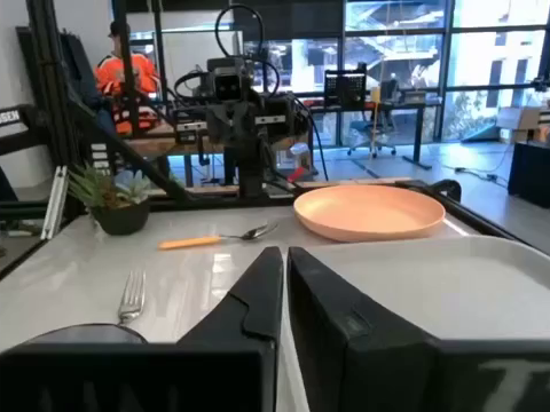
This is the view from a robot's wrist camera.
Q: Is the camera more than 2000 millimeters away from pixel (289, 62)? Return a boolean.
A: True
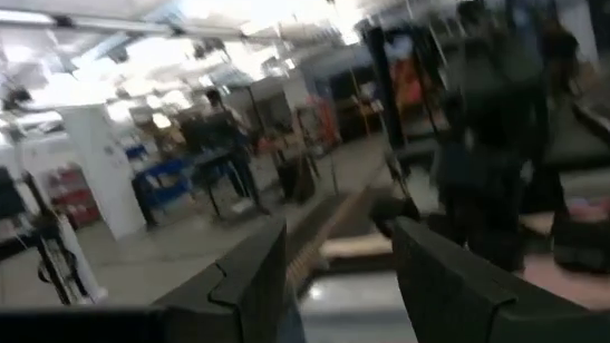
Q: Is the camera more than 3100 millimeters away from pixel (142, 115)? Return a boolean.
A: True
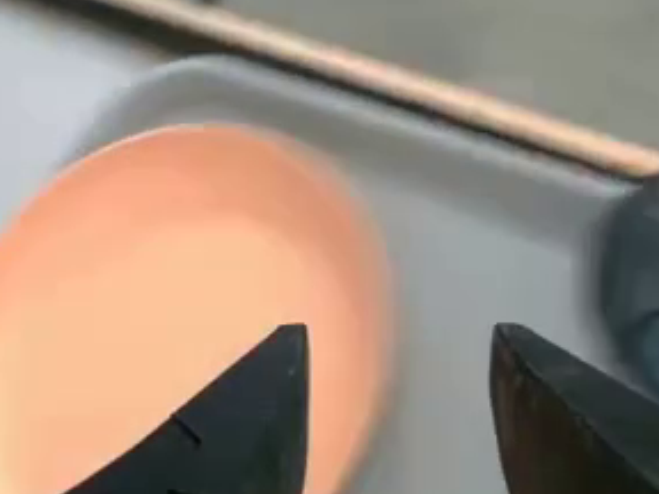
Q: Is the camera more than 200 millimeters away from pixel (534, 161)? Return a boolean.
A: True
